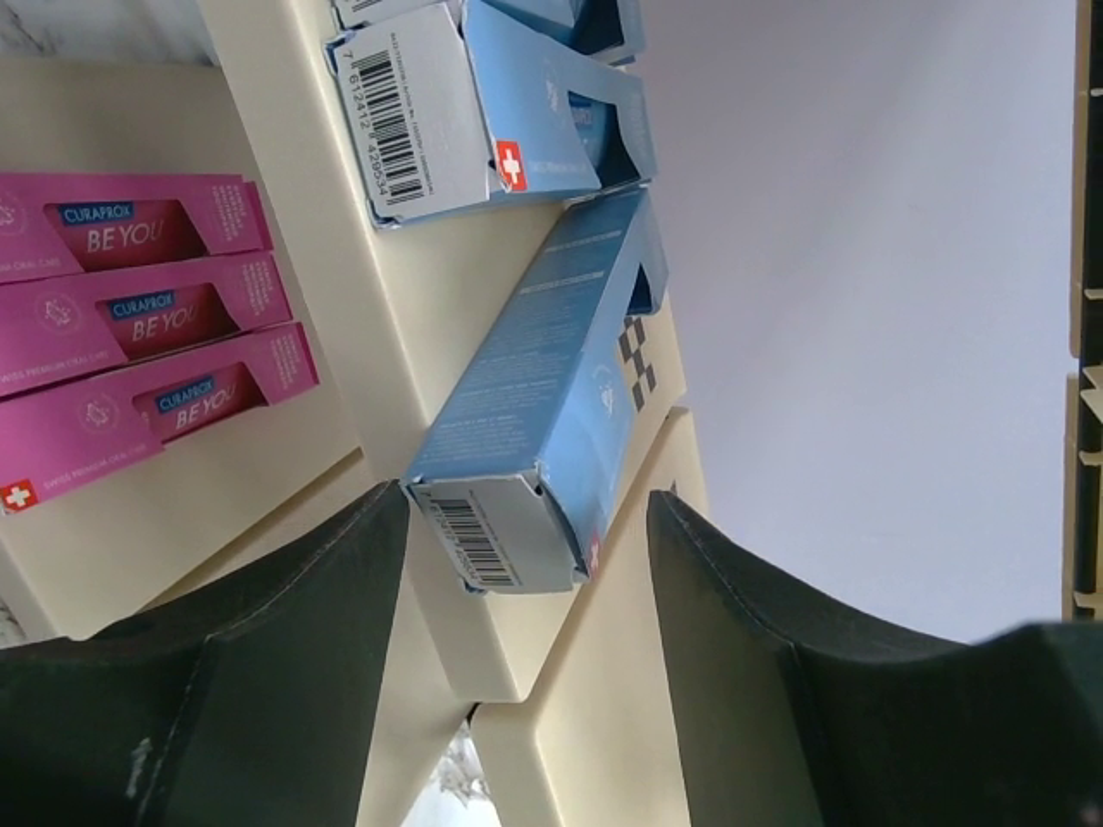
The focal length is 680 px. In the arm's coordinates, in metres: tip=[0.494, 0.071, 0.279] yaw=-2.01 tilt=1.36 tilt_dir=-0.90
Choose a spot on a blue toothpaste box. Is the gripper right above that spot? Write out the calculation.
Blue toothpaste box: pixel (514, 472)
Going straight down, the gripper lands at: (527, 506)
Error right in the picture: about -0.018 m
Error up in the picture: about 0.005 m
Picture right, in the arm's axes = (cos(yaw), sin(yaw)) = (cos(-2.01), sin(-2.01)) = (-0.425, -0.905)
Picture up, in the arm's axes = (-sin(yaw), cos(yaw)) = (0.905, -0.425)
Move = error right * picture right + error up * picture up = -0.018 * (-0.425, -0.905) + 0.005 * (0.905, -0.425) = (0.012, 0.014) m
Goal = tip + move = (0.494, 0.071) + (0.012, 0.014) = (0.506, 0.085) m
Length of the move = sqrt(0.012^2 + 0.014^2) = 0.018 m
Lined up (within 0.02 m)? 0.018 < 0.02, so yes
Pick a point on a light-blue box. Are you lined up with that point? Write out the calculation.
Light-blue box: pixel (604, 30)
Going straight down, the gripper lands at: (527, 506)
Error right in the picture: about 0.054 m
Error up in the picture: about 0.165 m
Picture right, in the arm's axes = (cos(yaw), sin(yaw)) = (cos(-2.01), sin(-2.01)) = (-0.425, -0.905)
Picture up, in the arm's axes = (-sin(yaw), cos(yaw)) = (0.905, -0.425)
Move = error right * picture right + error up * picture up = 0.054 * (-0.425, -0.905) + 0.165 * (0.905, -0.425) = (0.126, -0.119) m
Goal = tip + move = (0.494, 0.071) + (0.126, -0.119) = (0.620, -0.048) m
Length of the move = sqrt(0.126^2 + (-0.119)^2) = 0.173 m
Lined up (within 0.02 m)? 0.173 >= 0.02, so no
